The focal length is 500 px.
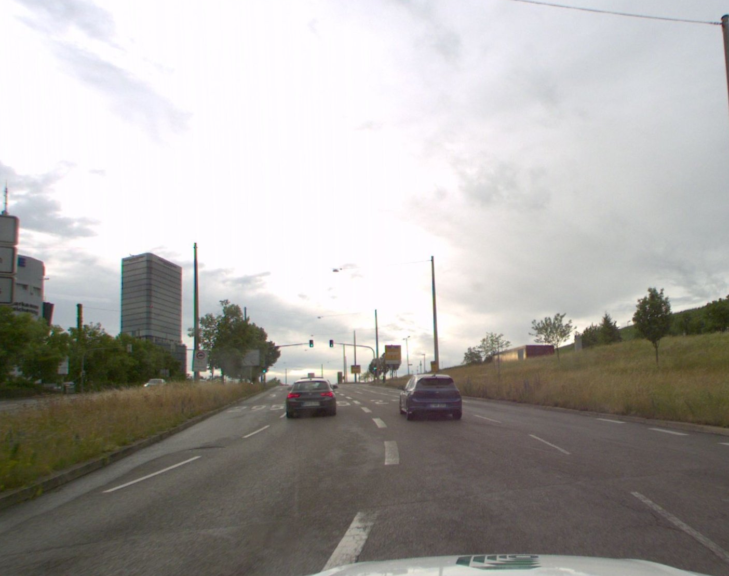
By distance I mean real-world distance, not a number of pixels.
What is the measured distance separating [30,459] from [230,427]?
8.45 metres

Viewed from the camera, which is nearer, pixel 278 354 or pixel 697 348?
pixel 697 348

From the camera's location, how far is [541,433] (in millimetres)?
10779

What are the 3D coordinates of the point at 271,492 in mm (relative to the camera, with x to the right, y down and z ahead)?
(-1192, 2696, 6939)

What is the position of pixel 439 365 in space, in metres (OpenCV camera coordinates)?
(6.67, 6.61, 43.93)

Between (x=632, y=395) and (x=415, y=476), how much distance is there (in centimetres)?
1204

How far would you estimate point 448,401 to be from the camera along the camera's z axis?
14679 mm

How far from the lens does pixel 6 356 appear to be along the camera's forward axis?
54848 millimetres

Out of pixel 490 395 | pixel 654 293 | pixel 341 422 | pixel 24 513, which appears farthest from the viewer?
pixel 654 293

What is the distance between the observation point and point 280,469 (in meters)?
8.69

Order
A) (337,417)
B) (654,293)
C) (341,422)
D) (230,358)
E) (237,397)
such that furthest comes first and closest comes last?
(230,358) > (237,397) > (654,293) > (337,417) > (341,422)

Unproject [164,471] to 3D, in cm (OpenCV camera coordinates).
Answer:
(-328, 314, 937)

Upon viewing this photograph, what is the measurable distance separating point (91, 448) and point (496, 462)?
309 inches

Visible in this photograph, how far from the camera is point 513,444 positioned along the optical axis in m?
9.21

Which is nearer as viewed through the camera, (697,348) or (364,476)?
(364,476)

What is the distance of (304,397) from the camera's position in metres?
18.2

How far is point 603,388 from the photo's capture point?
17.4m

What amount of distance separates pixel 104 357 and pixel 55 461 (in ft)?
252

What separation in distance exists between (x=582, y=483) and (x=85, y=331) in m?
84.8

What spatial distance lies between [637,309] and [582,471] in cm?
2795

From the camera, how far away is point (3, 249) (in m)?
10.4

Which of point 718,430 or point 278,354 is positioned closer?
point 718,430

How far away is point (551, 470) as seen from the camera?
6.65 meters
